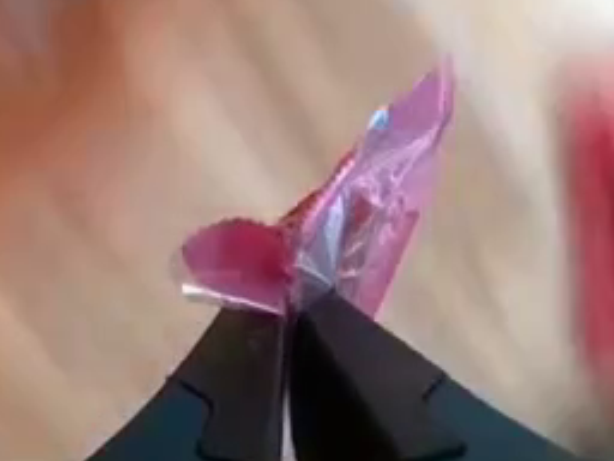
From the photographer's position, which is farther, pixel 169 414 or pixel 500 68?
pixel 500 68

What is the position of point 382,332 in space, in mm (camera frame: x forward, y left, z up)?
(89, -8, -11)

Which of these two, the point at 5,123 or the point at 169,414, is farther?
the point at 5,123

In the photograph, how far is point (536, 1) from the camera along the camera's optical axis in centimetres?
24.2

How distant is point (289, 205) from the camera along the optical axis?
9.36 inches

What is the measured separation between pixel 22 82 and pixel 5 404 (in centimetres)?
9.9

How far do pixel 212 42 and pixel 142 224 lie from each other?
56mm

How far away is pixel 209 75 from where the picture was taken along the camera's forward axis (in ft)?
0.70

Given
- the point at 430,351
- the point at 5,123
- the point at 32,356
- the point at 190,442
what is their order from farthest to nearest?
the point at 430,351 → the point at 32,356 → the point at 5,123 → the point at 190,442

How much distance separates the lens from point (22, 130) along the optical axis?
200mm

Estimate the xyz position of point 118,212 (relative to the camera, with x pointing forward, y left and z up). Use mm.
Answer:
(220, 54, 5)

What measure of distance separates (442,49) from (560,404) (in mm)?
148

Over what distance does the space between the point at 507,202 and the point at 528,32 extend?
56 mm

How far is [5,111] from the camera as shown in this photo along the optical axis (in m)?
0.20

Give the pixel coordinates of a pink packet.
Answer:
[344, 214]

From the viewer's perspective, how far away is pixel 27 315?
222mm

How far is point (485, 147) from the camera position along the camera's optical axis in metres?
0.26

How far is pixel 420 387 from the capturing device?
0.08 m
